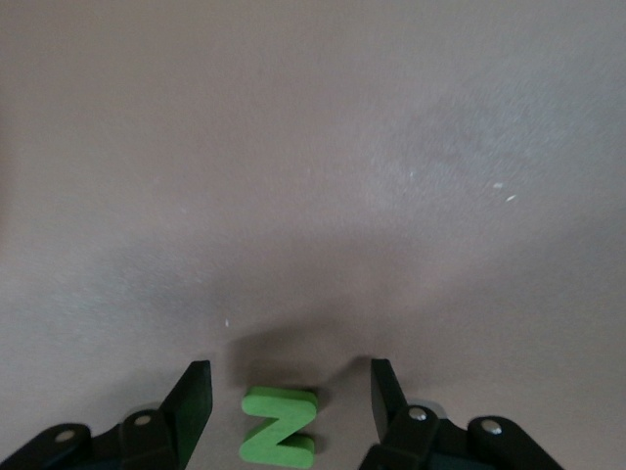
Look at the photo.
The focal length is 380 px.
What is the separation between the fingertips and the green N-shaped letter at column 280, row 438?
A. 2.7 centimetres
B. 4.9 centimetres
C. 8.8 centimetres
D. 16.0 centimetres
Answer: A
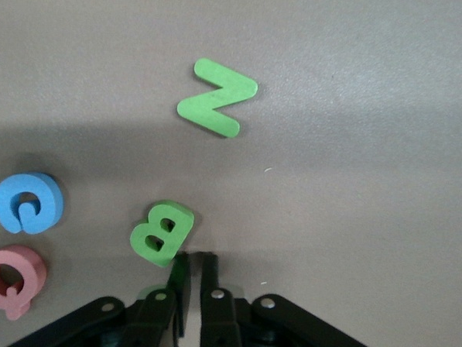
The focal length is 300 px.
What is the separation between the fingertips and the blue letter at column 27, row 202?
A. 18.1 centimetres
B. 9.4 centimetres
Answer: B
